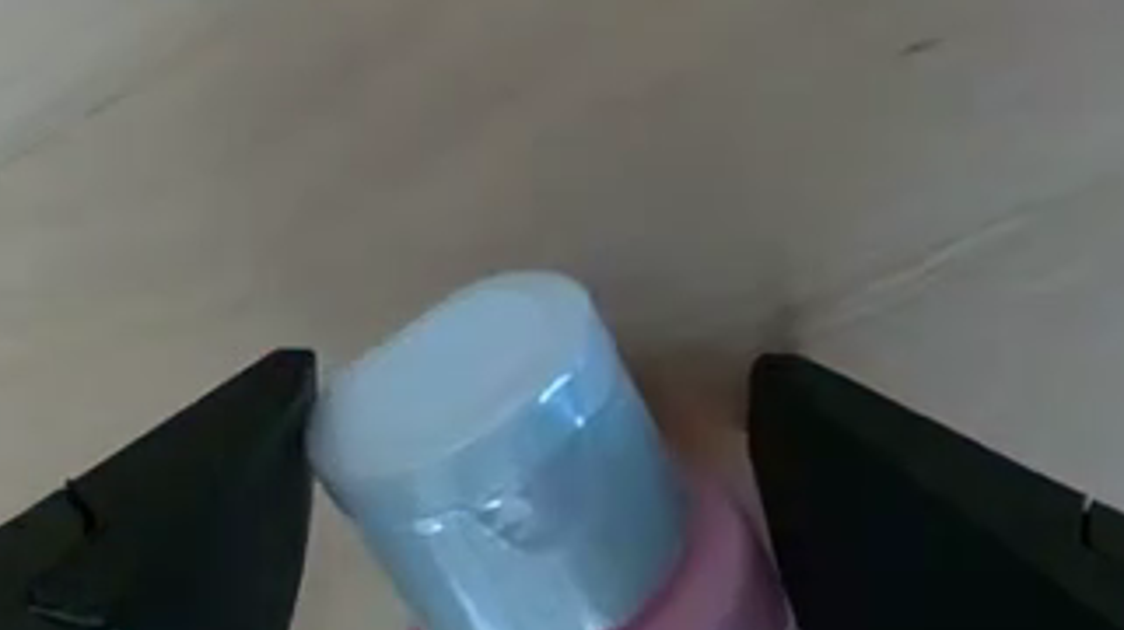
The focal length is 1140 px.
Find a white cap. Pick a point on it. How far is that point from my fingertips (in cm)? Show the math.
Where the fingertips would meet: pixel (536, 401), depth ≈ 11.0 cm
White cap: pixel (495, 470), depth ≈ 8.4 cm
Ahead = object depth - fingertip depth = 8.4 - 11.0 = -2.6 cm
Right of the fingertips ≈ -0.5 cm
Down from the fingertips ≈ 0.1 cm
Total distance = sqrt(ahead^2 + right^2 + down^2) = sqrt((-2.6)^2 + (-0.5)^2 + 0.1^2) = 2.6 cm
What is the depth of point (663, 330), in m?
0.105
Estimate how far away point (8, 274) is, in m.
0.115
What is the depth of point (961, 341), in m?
0.100
